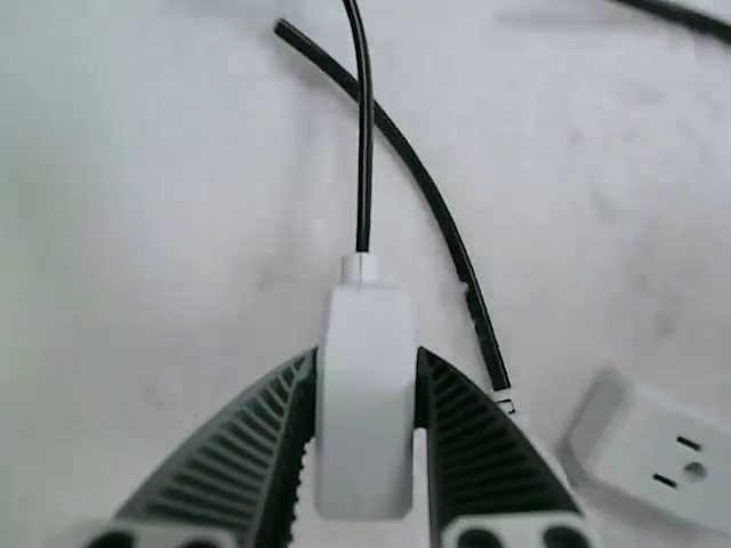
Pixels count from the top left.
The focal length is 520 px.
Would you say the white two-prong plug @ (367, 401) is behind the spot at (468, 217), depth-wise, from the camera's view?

No.

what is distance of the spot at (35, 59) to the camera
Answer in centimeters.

13.5

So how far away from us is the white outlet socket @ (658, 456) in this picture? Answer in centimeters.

13.5

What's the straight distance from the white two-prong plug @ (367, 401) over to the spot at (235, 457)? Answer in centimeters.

3.1

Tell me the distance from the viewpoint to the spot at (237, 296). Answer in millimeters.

144

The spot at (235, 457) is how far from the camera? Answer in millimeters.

90

